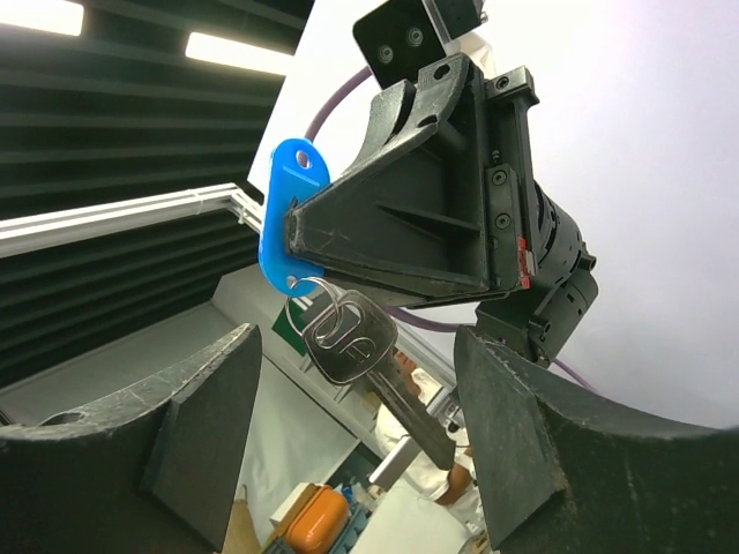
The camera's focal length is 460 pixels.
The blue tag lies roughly 0.052 m from the fingertips.
